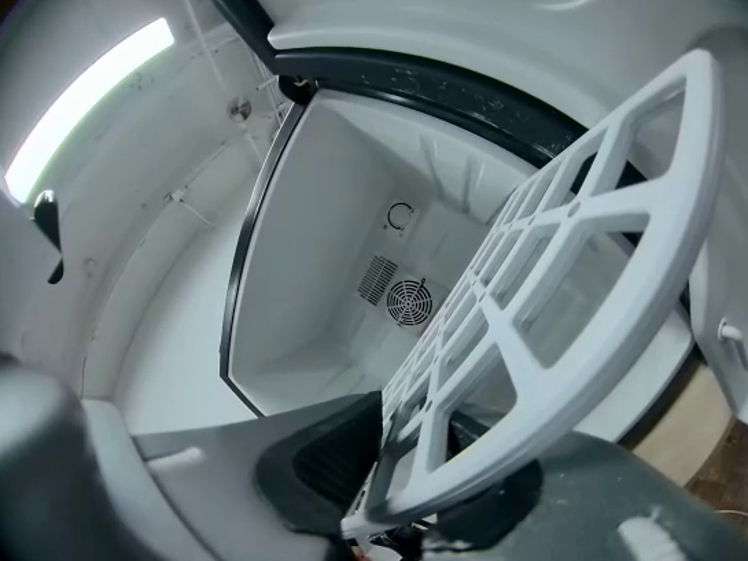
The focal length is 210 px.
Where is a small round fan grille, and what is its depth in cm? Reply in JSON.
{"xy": [408, 301], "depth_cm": 35.1}
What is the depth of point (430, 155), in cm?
15.8
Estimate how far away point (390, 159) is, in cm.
22.1
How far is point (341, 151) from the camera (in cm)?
19.0
